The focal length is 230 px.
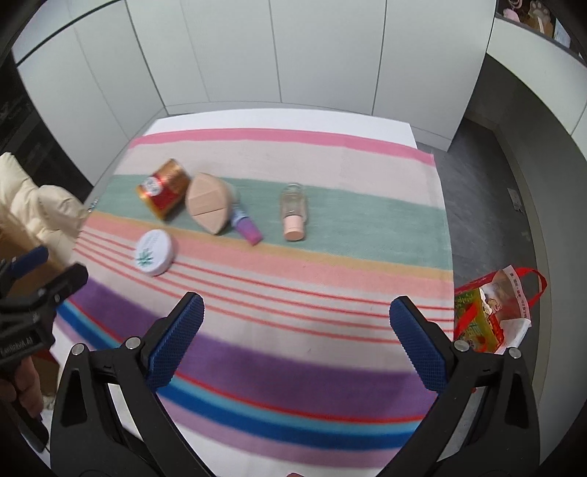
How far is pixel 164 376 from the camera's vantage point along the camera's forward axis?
61mm

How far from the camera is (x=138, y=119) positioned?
106.3cm

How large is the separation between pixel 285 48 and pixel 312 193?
0.92m

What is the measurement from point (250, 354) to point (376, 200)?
0.22 meters

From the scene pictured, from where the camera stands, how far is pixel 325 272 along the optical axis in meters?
0.22

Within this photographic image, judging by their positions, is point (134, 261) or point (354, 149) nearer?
point (134, 261)

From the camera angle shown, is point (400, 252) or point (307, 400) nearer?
point (307, 400)

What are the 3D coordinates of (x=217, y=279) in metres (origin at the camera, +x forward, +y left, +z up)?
(0.224, 0.081, -0.050)

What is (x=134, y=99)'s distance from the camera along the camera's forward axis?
967 millimetres

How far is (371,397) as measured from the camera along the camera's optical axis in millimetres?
157

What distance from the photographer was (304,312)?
203 millimetres

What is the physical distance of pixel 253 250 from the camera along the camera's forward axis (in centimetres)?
23.7

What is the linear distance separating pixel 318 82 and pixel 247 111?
0.72 m

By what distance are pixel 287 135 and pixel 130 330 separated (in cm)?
34.9

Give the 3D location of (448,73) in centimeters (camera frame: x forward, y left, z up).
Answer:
(59.8, -64.4, 65.8)

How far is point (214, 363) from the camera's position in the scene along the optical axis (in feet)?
0.59

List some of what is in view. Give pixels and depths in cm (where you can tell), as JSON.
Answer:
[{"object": "jar", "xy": [163, 188], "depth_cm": 23.2}, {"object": "compact", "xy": [153, 252], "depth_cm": 22.5}, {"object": "puff", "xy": [208, 204], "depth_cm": 23.0}, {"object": "tube", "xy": [246, 226], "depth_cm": 23.6}, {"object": "bottle", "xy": [293, 212], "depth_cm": 23.2}, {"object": "red-and-green bag", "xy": [491, 312]}]

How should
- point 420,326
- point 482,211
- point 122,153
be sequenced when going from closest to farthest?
point 420,326
point 482,211
point 122,153
